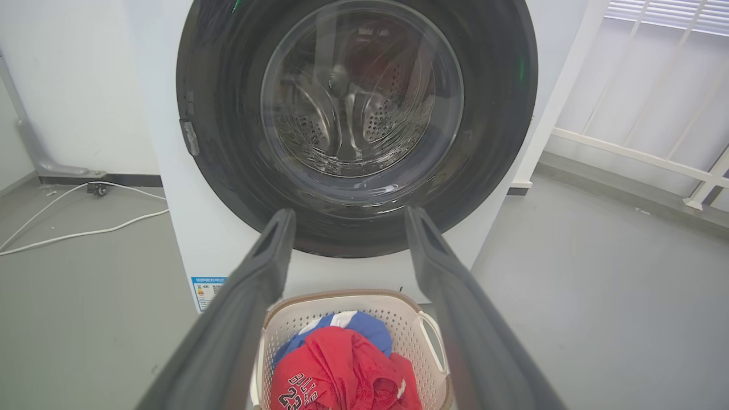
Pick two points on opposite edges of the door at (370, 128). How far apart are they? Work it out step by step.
True size ≈ 48.7 cm
Edge pixels: (181, 128), (527, 128)
Size in the image = 527 − 181 = 346 px
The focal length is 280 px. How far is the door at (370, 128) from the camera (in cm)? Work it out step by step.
Depth = focal length × true size / size in the image = 280 × 48.7 / 346 = 39.4 cm
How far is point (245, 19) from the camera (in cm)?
32.0
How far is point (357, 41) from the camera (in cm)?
39.0
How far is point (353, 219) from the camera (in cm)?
49.2
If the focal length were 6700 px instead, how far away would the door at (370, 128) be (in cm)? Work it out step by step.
Depth = focal length × true size / size in the image = 6700 × 48.7 / 346 = 943.0 cm
